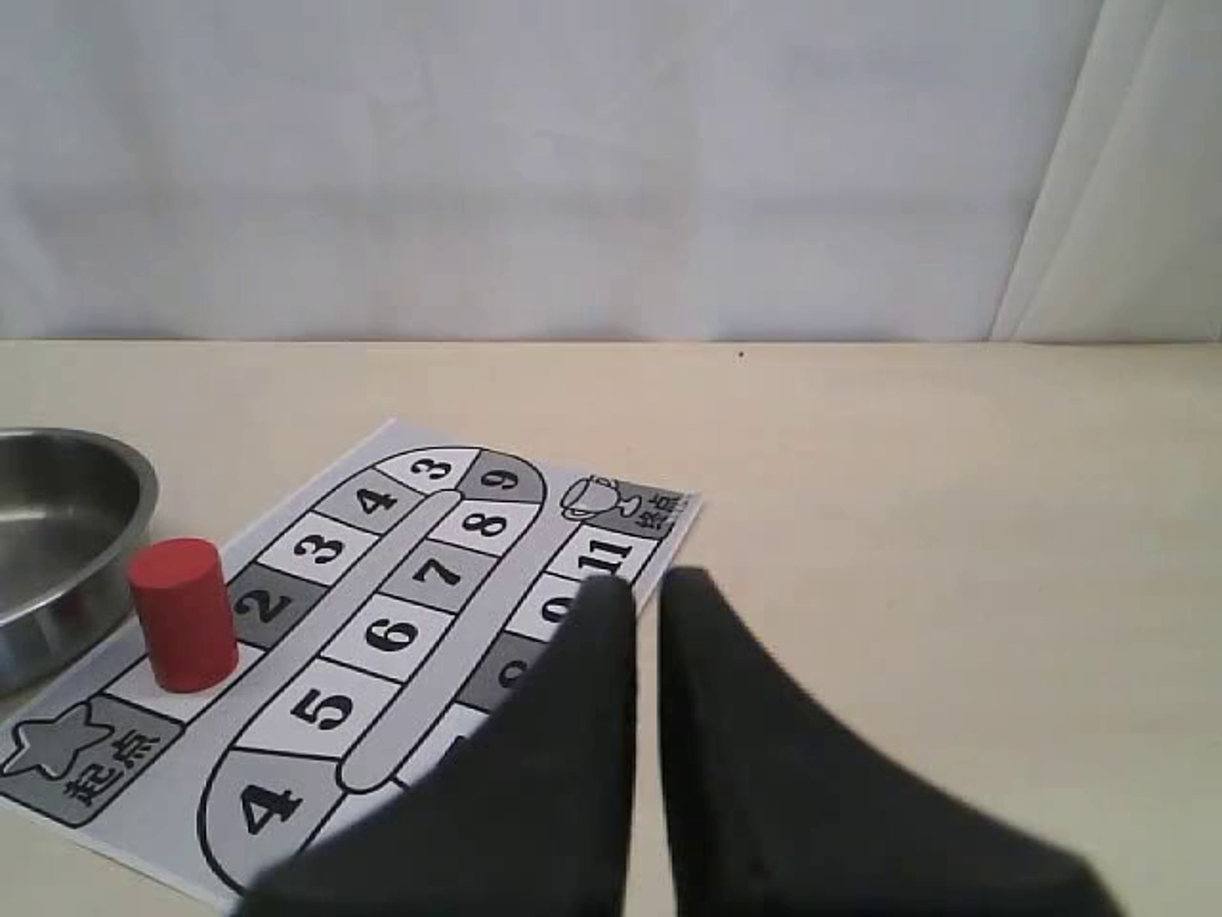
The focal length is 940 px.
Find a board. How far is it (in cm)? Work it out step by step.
Location: (405, 587)
Opposite edges: (89, 845), (571, 472)
Size in the image = √((571 - 89)² + (845 - 472)²) = 609 px
Actual size ≈ 29.1 cm
Depth = focal length · actual size / size in the image = 940 · 29.1 / 609 = 44.9 cm
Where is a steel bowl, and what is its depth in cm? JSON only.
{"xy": [79, 491], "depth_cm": 49.2}
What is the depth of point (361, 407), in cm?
61.1
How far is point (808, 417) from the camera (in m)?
0.614
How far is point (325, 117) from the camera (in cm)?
61.5
